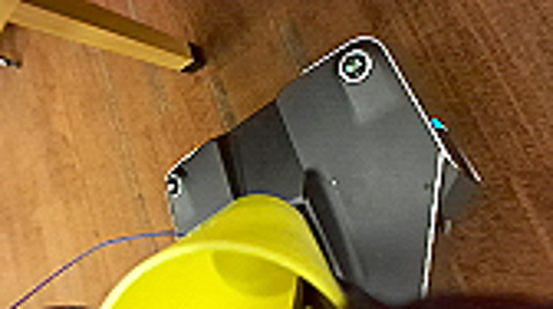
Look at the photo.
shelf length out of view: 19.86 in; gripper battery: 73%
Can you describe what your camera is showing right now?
I see a bright yellow, cup-like container in front of a dark grey plastic object with white edges, on a brown wood-look surface with a thin cable on the left and a wooden piece at the top left.
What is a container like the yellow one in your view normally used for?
It is normally used for holding things, such as drinks or small items.
I'd like the distance from the camera to pixel [238, 208].
That's 174 mm.
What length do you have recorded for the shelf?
19.86 in
Can you tell how far pixel [146, 221] is from the camera?
I'd estimate 1297 mm.
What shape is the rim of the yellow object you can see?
Its rim is rounded.
How much further from the camera does pixel [116, 198] appear to be than the yellow bowl at [241, 267]?
by 1253 mm
